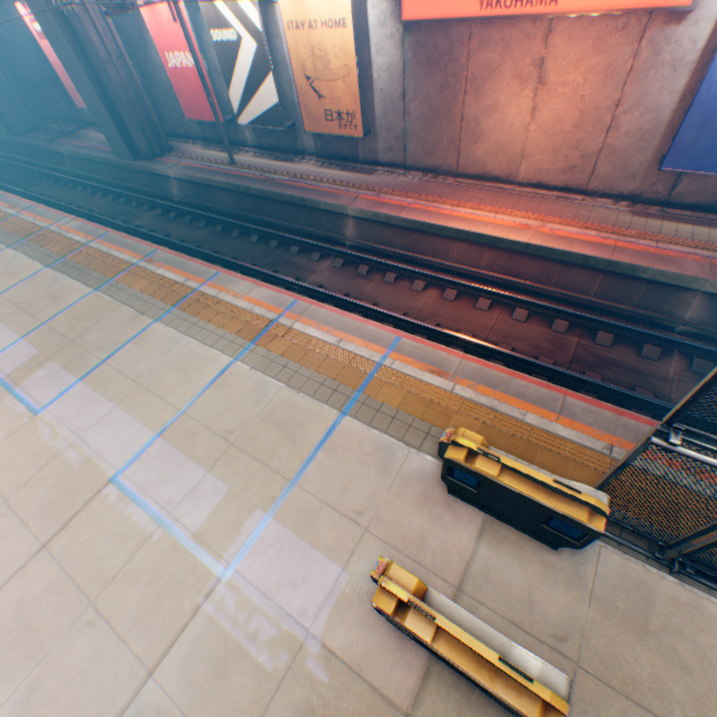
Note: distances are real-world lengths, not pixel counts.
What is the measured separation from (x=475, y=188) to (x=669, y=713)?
498 inches

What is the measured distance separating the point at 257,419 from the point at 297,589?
10.2ft

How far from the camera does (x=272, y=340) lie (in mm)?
8578

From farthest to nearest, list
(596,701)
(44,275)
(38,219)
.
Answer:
(38,219) → (44,275) → (596,701)

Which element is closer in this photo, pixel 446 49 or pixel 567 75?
pixel 567 75

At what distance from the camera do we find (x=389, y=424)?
6770 millimetres

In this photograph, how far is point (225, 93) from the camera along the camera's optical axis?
15.3 meters

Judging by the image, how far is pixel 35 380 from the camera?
861 centimetres

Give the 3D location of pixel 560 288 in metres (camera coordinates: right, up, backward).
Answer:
(5.65, 1.96, -10.02)

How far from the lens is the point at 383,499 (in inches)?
231

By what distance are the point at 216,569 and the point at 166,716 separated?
1.61m

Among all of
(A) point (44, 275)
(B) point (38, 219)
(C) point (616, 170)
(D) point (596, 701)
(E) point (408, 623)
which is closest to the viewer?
(E) point (408, 623)

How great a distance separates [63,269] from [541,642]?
1558cm

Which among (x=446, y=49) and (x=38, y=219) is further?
(x=38, y=219)

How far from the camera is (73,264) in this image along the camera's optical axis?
11984 millimetres

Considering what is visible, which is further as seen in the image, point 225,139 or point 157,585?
point 225,139

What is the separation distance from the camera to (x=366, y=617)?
4.88 meters

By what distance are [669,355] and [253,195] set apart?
14.8m

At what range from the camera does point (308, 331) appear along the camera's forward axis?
28.3ft

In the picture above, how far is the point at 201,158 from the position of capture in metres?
17.0

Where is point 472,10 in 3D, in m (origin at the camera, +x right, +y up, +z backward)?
(2.90, 8.88, -9.16)

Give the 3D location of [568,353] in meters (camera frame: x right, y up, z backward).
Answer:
(5.18, 0.12, -8.84)

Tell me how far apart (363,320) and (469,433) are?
438cm
